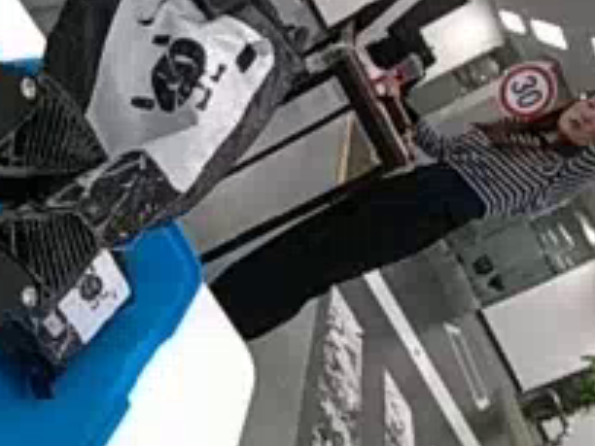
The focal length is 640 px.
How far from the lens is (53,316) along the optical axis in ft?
1.435

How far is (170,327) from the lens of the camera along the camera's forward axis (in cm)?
50.3

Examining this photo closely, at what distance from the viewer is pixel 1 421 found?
403 mm

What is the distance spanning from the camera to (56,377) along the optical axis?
0.446m

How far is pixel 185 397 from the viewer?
0.619 metres

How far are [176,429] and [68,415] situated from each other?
0.635 feet

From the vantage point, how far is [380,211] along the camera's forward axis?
1931 millimetres

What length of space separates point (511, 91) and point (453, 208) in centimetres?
345.9

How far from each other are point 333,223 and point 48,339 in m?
1.564

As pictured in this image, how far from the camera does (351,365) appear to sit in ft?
12.179

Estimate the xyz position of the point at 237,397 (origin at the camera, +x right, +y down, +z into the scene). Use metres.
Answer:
(-0.066, 0.193, 0.712)

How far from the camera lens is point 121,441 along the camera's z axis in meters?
0.510

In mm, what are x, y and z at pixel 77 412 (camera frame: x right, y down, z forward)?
(-137, 118, 402)

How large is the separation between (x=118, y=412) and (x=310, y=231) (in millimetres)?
1592

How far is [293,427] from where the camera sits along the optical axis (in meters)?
2.684

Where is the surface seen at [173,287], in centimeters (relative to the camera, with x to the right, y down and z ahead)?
(-10.8, 5.5, 55.7)
